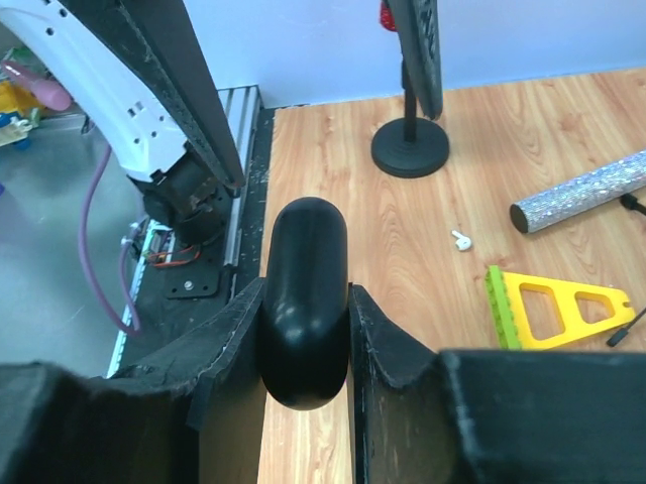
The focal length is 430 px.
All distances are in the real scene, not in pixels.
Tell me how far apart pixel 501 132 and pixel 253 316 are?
1.949ft

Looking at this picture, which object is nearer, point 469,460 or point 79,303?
point 469,460

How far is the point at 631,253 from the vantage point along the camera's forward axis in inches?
18.90

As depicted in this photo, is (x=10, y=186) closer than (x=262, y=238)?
No

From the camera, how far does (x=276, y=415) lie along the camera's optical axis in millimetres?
440

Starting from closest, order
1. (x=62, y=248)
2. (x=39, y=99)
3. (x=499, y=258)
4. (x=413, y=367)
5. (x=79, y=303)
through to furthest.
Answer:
(x=413, y=367) → (x=499, y=258) → (x=79, y=303) → (x=62, y=248) → (x=39, y=99)

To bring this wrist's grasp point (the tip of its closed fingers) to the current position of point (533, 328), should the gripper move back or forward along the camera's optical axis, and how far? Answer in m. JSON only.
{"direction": "forward", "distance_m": 0.299}

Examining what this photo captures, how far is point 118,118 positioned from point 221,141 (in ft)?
1.017

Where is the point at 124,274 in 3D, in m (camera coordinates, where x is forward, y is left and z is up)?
(0.562, 0.257, -0.042)

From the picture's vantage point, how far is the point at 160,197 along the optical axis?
456 mm

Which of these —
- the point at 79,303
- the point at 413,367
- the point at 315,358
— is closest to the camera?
the point at 413,367

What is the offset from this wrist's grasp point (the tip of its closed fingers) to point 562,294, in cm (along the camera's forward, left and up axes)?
(30.1, -25.6, -3.8)

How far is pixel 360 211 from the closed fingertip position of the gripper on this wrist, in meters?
0.428

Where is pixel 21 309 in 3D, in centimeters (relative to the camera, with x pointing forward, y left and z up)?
(55.7, 38.9, -8.7)

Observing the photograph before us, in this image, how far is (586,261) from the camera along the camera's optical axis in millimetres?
483

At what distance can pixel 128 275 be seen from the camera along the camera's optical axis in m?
0.563

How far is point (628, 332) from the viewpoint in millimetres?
433

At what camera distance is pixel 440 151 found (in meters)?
0.589

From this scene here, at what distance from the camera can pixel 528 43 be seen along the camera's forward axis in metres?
0.678

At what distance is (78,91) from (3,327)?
0.347m

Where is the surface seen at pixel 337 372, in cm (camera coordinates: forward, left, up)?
(10.7, -0.4, -3.2)

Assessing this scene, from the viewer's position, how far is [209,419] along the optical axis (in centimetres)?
7.0

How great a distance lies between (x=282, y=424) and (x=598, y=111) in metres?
0.594

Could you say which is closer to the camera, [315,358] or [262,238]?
[315,358]

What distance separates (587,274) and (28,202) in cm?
78.3

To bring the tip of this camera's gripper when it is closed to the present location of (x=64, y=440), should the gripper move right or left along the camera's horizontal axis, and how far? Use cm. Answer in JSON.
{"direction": "left", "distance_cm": 1.8}

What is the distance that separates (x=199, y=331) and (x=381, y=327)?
0.042m
